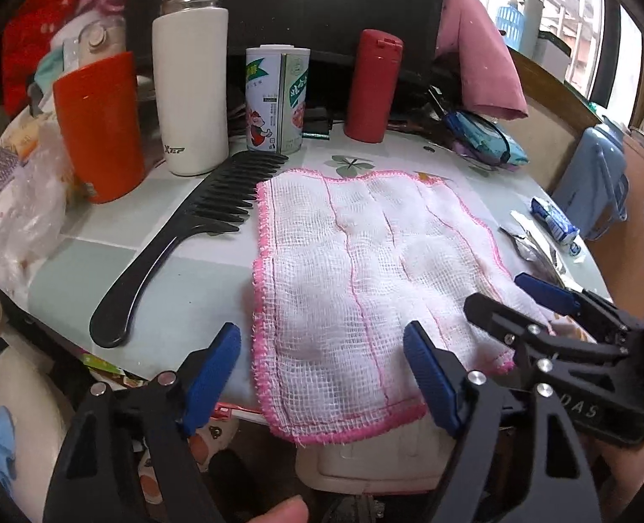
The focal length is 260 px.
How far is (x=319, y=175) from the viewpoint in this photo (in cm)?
22.2

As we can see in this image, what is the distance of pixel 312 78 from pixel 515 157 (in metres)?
0.362

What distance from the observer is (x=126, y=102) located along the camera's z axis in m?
0.146

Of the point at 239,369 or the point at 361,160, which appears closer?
the point at 239,369

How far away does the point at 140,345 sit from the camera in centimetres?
10.9

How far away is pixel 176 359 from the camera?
109 mm

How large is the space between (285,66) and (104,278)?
23.2 cm

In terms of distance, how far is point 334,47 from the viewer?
271 millimetres

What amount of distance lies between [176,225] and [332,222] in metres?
0.114

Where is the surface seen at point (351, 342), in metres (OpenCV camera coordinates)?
(0.013, 0.037, 0.113)

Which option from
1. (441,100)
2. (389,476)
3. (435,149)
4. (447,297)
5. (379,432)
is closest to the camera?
(379,432)

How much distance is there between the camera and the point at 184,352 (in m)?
0.112

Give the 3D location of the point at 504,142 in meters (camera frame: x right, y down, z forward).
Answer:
(0.300, -0.194, 0.318)

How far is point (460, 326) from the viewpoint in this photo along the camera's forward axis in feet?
0.425

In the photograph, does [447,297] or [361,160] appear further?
[361,160]

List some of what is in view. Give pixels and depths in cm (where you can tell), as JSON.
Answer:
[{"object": "clear plastic bag", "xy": [23, 219]}, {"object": "black comb", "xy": [158, 249], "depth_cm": 15.0}, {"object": "orange cup", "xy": [98, 125]}, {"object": "cloth", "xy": [366, 278], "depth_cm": 14.4}, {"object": "white flask", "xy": [192, 88], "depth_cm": 16.3}, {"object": "blue wrapper", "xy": [553, 221]}]

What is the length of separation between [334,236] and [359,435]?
0.116 meters

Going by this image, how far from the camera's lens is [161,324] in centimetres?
11.9
